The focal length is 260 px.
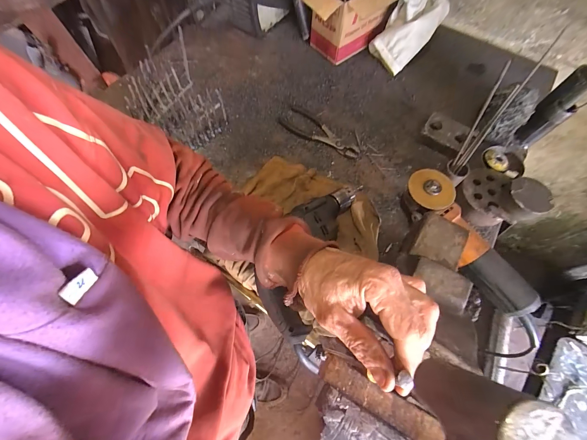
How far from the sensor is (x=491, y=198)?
499mm

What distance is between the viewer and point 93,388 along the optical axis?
0.16 metres

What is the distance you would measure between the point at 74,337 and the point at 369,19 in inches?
30.60

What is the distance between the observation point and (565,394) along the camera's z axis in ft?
2.63

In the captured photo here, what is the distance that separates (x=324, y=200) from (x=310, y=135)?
20.9 cm

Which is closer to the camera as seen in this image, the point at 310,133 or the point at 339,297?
the point at 339,297

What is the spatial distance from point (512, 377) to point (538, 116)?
1.18 m

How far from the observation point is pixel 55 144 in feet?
0.57

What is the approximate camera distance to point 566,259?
1.09 metres

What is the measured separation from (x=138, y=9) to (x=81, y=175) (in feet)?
4.00

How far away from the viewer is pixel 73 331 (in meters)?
0.14

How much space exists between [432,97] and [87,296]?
74.6cm

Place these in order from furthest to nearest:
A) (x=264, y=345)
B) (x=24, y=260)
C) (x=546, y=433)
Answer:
(x=264, y=345) > (x=546, y=433) > (x=24, y=260)

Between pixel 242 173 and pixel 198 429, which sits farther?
pixel 242 173

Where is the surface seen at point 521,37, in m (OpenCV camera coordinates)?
(0.603, -0.481, 0.691)

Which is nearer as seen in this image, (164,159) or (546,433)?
(164,159)

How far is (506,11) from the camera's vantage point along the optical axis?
2.199ft

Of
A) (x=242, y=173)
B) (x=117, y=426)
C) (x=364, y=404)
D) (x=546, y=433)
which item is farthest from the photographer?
(x=546, y=433)

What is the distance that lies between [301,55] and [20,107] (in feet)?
2.28

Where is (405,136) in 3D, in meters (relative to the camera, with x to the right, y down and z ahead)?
(0.261, -0.194, 0.610)

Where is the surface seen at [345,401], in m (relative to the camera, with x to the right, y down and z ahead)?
(0.045, 0.158, 0.228)

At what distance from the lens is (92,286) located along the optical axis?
15.4 centimetres

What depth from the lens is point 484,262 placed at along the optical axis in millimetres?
430
